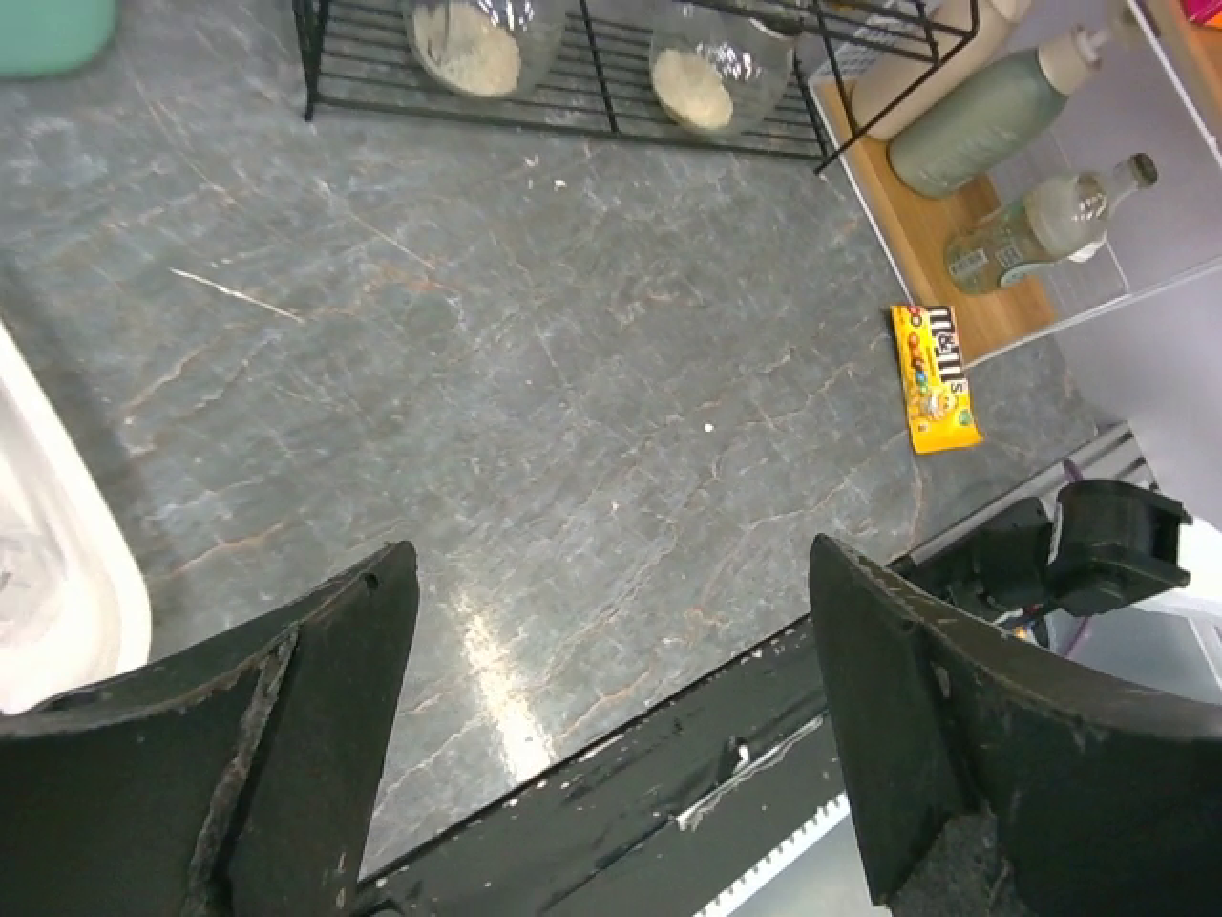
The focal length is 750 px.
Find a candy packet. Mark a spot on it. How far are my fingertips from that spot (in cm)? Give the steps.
Where the fingertips would meet: pixel (610, 558), depth ≈ 14.9 cm
Candy packet: pixel (936, 375), depth ≈ 63.1 cm
Ahead = object depth - fingertip depth = 63.1 - 14.9 = 48.2 cm
Right of the fingertips ≈ 26.8 cm
Down from the fingertips ≈ -9.1 cm
Straight-line distance = sqrt(ahead^2 + right^2 + down^2) = sqrt(48.2^2 + 26.8^2 + (-9.1)^2) = 55.9 cm
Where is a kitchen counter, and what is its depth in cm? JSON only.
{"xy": [571, 383], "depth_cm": 49.6}
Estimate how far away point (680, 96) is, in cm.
56.8
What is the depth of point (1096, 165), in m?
0.630
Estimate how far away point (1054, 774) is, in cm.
6.5
